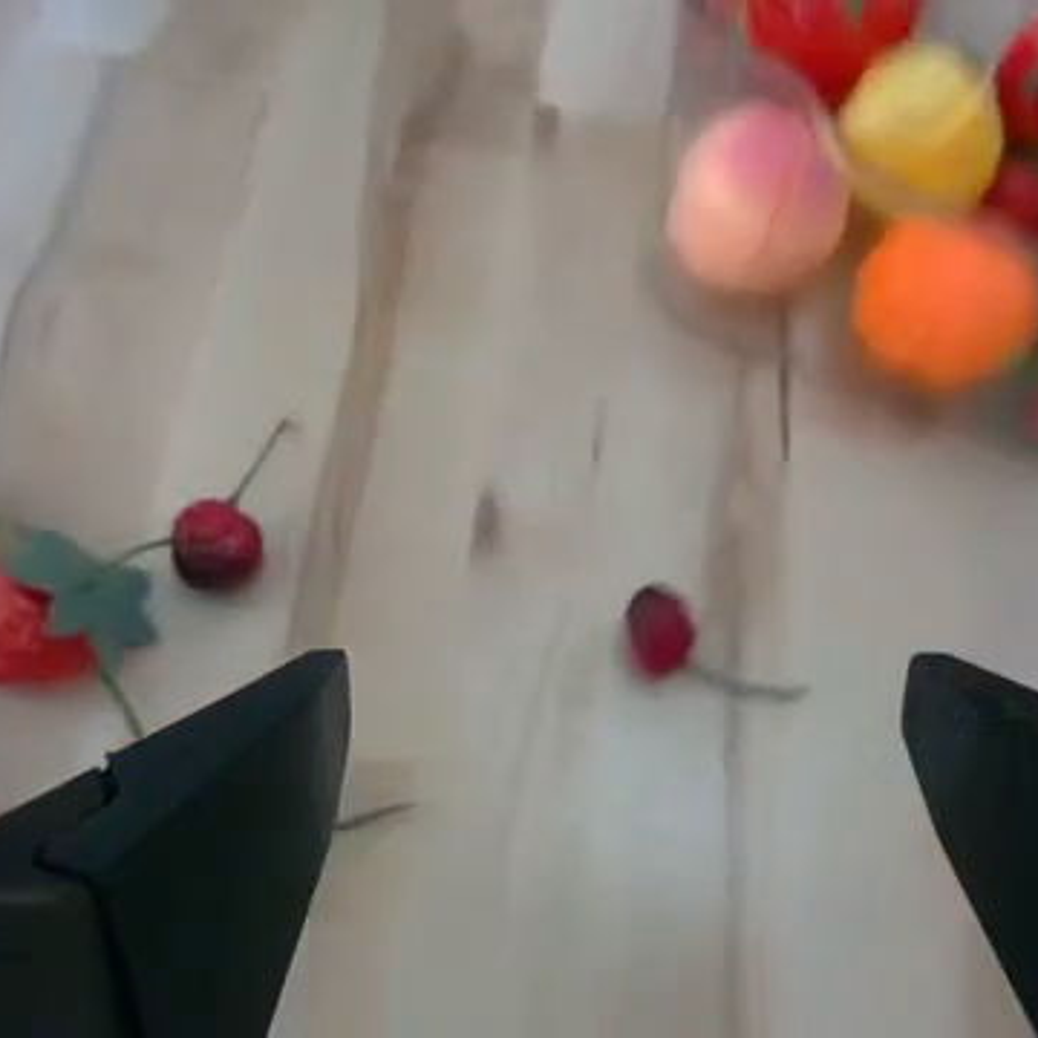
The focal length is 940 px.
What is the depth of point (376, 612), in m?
0.25
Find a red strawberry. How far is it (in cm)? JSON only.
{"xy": [15, 653], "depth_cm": 21.6}
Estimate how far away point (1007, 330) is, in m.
0.25
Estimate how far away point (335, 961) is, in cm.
21.8
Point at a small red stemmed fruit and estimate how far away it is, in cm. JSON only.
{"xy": [658, 618], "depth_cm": 23.6}
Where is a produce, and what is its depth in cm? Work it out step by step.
Position in the image: (921, 116)
Opposite edges: (843, 130), (999, 124)
Apparent size = √((999 − 843)² + (130 − 124)²) = 156 px
Real size ≈ 4.5 cm
Distance from the camera = focal length × real size / apparent size = 940 × 4.5 / 156 = 27.1 cm
